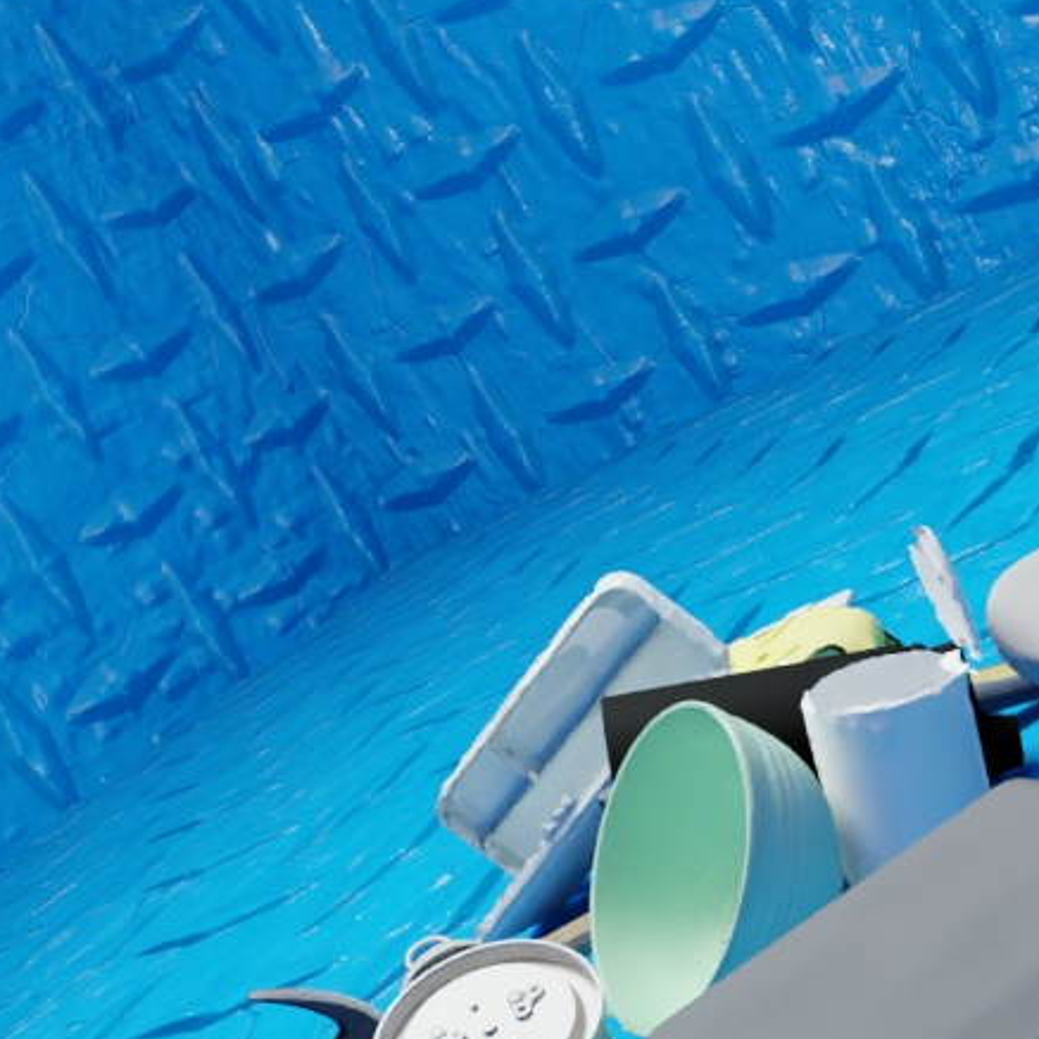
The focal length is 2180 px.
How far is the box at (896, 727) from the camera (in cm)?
98.7
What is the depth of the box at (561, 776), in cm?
121.9
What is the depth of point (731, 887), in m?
0.943
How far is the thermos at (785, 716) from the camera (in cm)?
107.8
